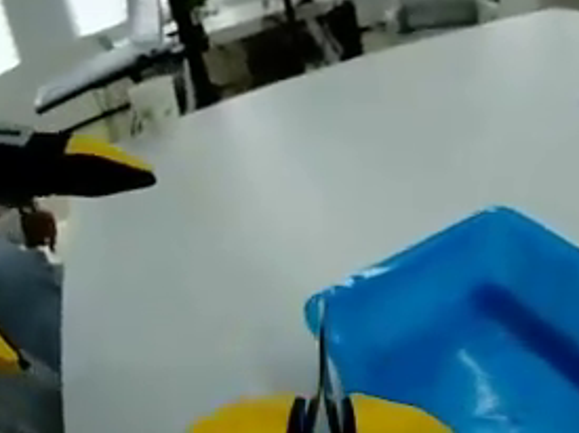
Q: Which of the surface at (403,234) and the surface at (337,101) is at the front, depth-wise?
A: Between the surface at (403,234) and the surface at (337,101), the one that comes first in depth is the surface at (403,234).
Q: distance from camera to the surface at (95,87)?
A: The depth of the surface at (95,87) is 65.5 centimetres.
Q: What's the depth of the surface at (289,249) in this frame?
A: The distance from the camera to the surface at (289,249) comes out to 32.5 centimetres.
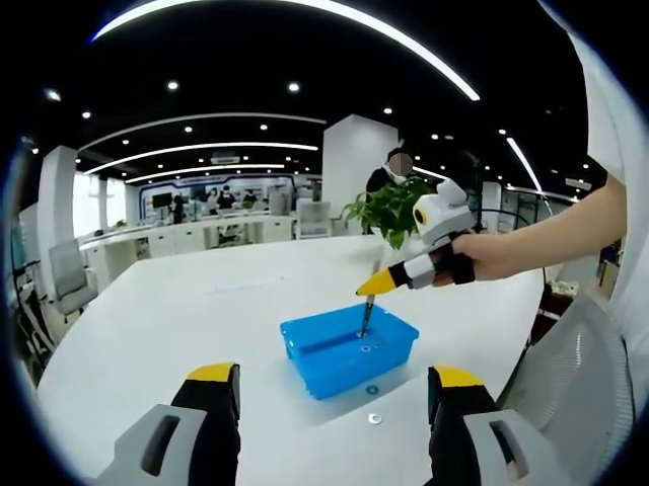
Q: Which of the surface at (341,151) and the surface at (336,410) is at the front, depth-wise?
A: Between the surface at (341,151) and the surface at (336,410), the one that comes first in depth is the surface at (336,410).
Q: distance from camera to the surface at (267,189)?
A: The depth of the surface at (267,189) is 481.8 centimetres.
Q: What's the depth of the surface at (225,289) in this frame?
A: The distance from the camera to the surface at (225,289) comes out to 52.7 centimetres.
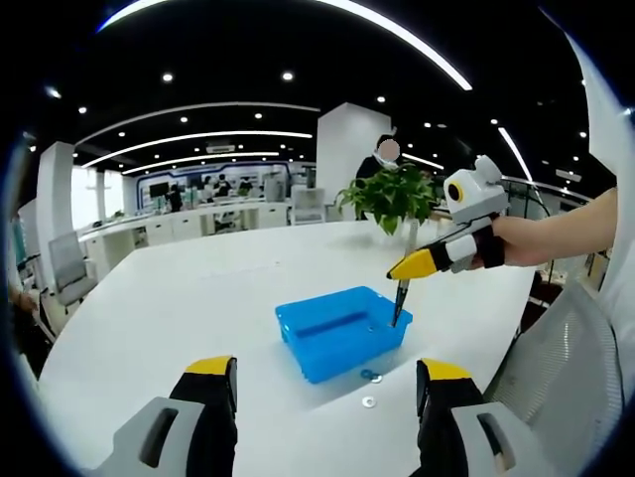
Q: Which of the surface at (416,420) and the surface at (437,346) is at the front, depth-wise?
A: Between the surface at (416,420) and the surface at (437,346), the one that comes first in depth is the surface at (416,420).
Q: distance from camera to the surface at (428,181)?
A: The depth of the surface at (428,181) is 71.4 centimetres.
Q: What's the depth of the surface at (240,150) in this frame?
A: The distance from the camera to the surface at (240,150) comes out to 440.6 centimetres.
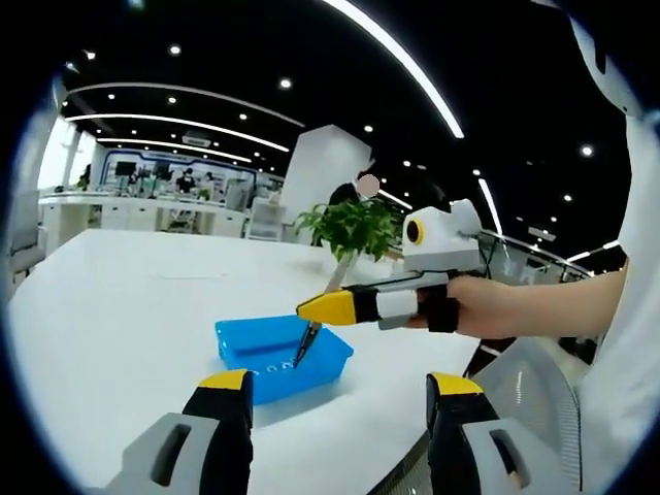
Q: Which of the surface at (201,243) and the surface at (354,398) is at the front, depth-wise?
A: Between the surface at (201,243) and the surface at (354,398), the one that comes first in depth is the surface at (354,398).
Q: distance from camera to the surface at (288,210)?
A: The depth of the surface at (288,210) is 353.8 centimetres.
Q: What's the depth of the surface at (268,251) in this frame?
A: The distance from the camera to the surface at (268,251) comes out to 98.3 centimetres.
